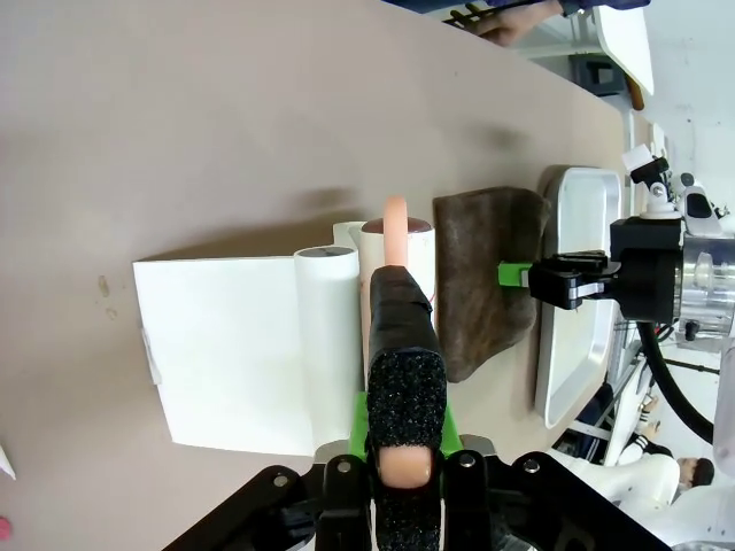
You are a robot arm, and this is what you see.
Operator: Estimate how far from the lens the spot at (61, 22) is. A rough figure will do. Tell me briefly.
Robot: Looks like 13 centimeters.
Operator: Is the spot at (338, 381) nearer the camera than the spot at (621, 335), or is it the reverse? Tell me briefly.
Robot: The spot at (338, 381).
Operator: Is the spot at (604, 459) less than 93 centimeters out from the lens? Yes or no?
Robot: no
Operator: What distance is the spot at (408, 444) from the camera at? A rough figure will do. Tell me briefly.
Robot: Depth: 10 centimeters.
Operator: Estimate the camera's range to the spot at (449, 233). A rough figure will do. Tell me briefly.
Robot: Estimated at 33 centimeters.
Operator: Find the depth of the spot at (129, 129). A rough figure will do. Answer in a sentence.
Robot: It's roughly 17 centimeters from the lens.
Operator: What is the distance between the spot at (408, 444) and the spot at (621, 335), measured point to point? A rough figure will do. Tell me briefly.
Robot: Around 185 centimeters, point to point.
